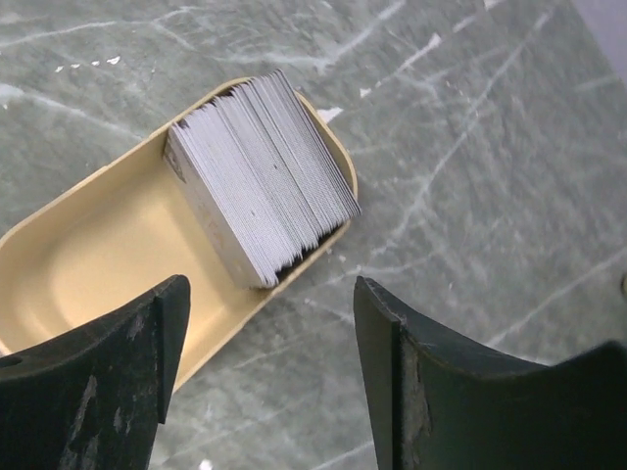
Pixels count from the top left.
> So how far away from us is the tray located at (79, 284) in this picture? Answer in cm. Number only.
21.8
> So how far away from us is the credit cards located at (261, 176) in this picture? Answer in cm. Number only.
20.4
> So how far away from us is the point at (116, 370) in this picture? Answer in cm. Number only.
8.5
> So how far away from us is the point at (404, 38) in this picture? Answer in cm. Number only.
32.5
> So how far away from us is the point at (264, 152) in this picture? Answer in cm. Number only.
20.6
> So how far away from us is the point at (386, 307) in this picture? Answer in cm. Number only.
10.8
